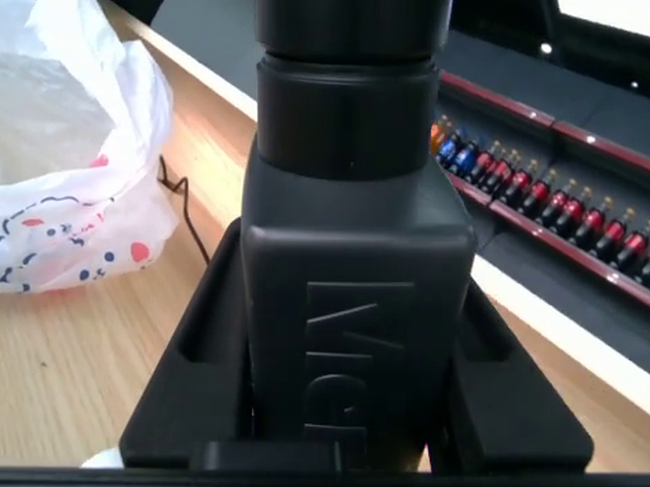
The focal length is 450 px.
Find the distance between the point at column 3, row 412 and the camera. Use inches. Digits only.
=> 7.5
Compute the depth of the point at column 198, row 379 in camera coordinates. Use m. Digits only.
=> 0.074
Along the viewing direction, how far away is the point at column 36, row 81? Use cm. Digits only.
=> 37.6
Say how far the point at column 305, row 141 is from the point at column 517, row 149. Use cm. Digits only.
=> 215.3
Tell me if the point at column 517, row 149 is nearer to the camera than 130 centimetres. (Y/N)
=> N.
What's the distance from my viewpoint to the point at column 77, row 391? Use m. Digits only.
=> 0.226
